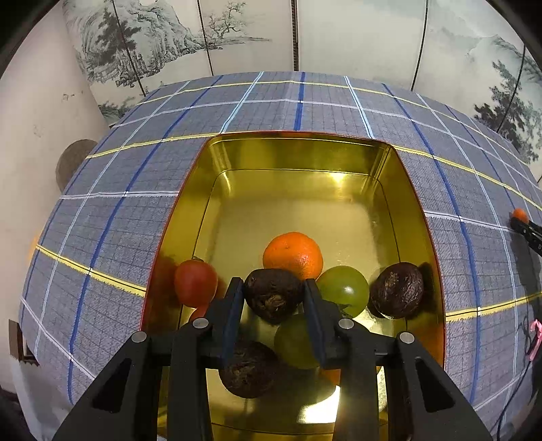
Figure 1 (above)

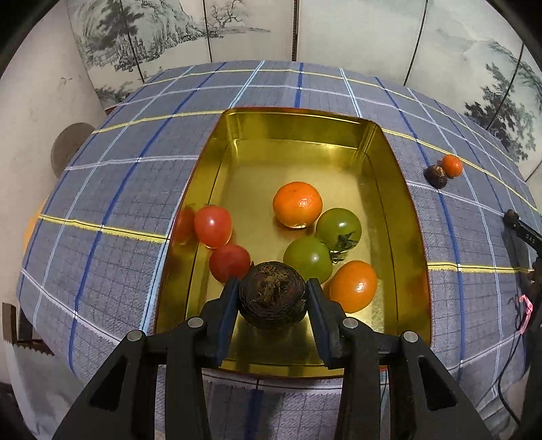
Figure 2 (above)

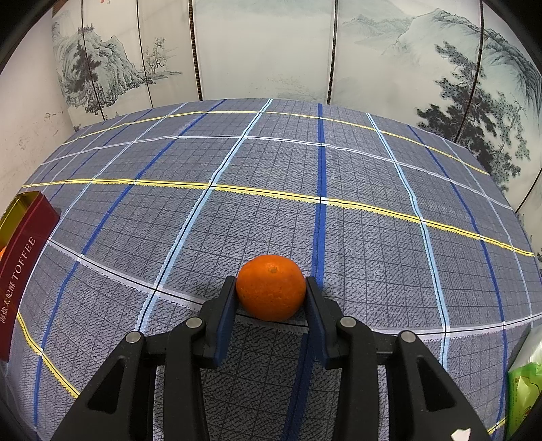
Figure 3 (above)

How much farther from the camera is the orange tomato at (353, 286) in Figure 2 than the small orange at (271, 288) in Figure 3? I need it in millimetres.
33 mm
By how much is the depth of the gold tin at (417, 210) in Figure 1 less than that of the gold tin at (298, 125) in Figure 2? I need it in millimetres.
92 mm
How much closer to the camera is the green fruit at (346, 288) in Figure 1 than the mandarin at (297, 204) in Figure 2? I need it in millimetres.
43 mm
